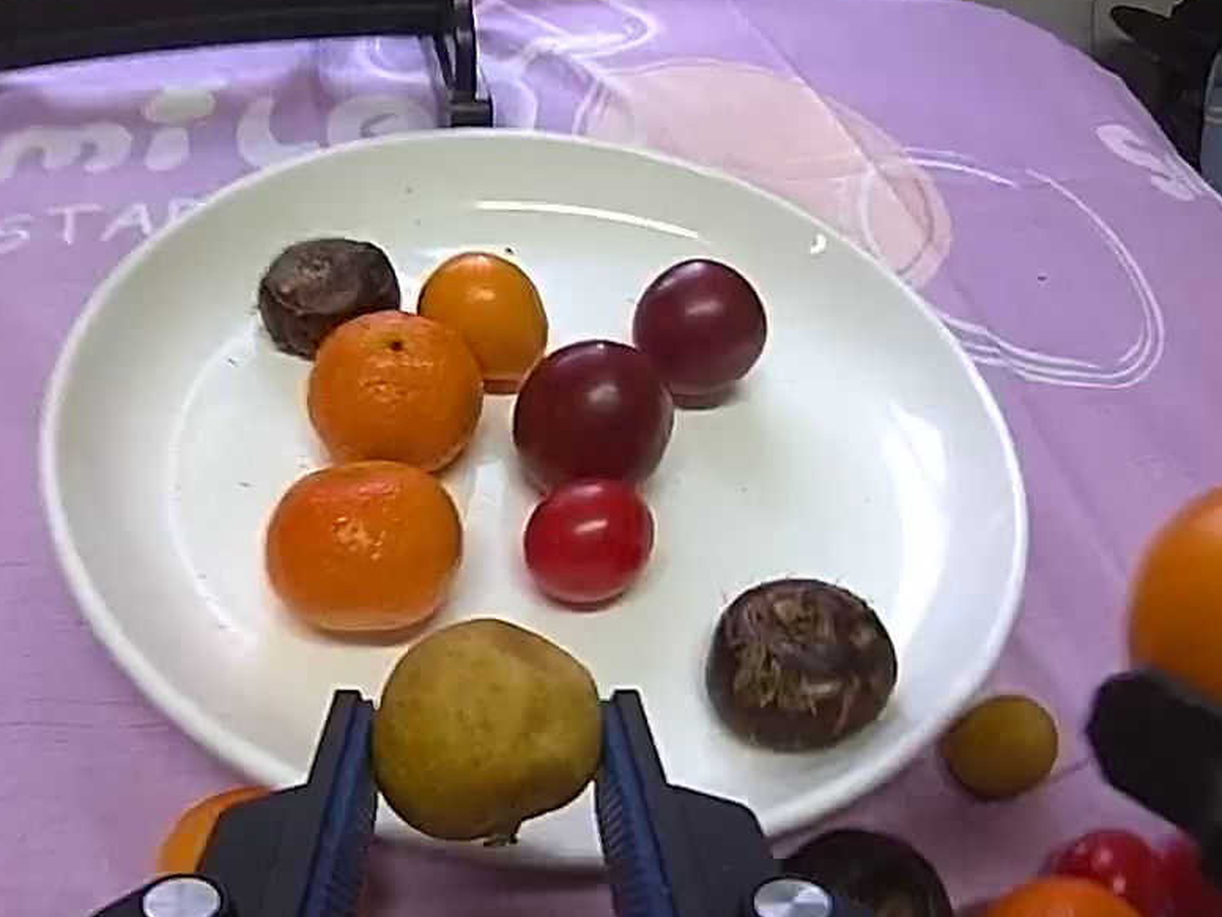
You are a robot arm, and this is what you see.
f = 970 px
[request] Compared with the white plate at <892, 331>, is the small yellow-brown fruit at <485, 733> closer to the camera or farther from it?
1: closer
2: farther
[reply] 1
[request] Which way, left or right, should the white plate at <892, 331> be dragged across the image to reach the small yellow-brown fruit at <485, 733>?
1: right
2: left
[reply] 2
[request] Please say whether the small yellow-brown fruit at <485, 733> is too wide for gripper fingers that open to 5 centimeters.
1: Yes
2: No
[reply] 2
[request] which way does the white plate at <892, 331> move in the image to get to the small yellow-brown fruit at <485, 733>, up or down?
1: down
2: up
[reply] 1
